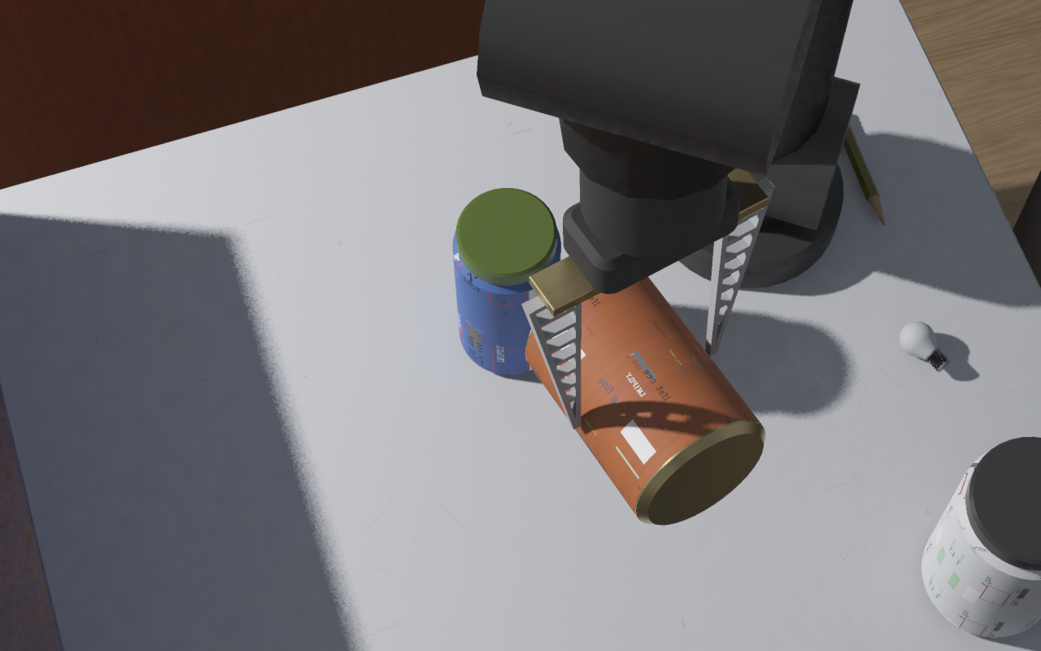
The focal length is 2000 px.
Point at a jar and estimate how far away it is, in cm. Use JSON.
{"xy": [499, 273], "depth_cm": 123.0}
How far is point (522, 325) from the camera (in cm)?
129.2
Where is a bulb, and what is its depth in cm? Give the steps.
Location: (922, 344)
Edge pixels: (904, 326), (945, 366)
Size in the image = sqrt((945 - 904)^2 + (366 - 326)^2) = 57 px
True size ≈ 3.8 cm
Depth = focal length * true size / size in the image = 2000 * 3.8 / 57 = 133.3 cm
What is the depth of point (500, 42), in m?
0.70
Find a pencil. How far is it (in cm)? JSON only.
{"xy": [863, 173], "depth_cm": 142.1}
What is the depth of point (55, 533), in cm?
132.1
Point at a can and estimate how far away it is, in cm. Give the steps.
Location: (656, 407)
Edge pixels: (589, 448), (709, 356)
Size in the image = sqrt((709 - 589)^2 + (448 - 356)^2) = 151 px
True size ≈ 7.2 cm
Depth = focal length * true size / size in the image = 2000 * 7.2 / 151 = 95.4 cm
